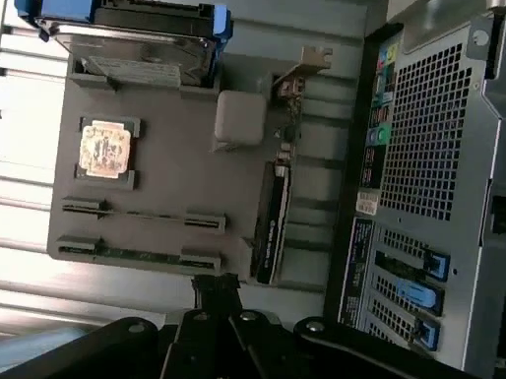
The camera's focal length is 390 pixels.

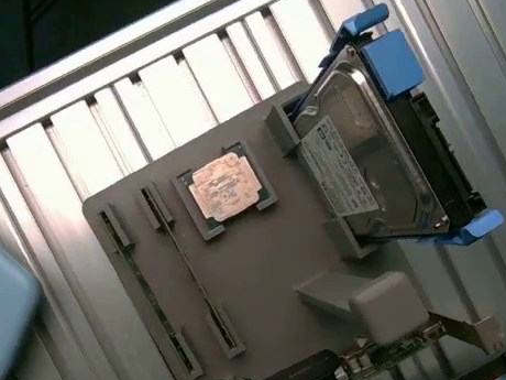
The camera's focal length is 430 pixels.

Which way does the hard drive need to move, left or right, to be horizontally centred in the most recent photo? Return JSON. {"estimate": "left"}
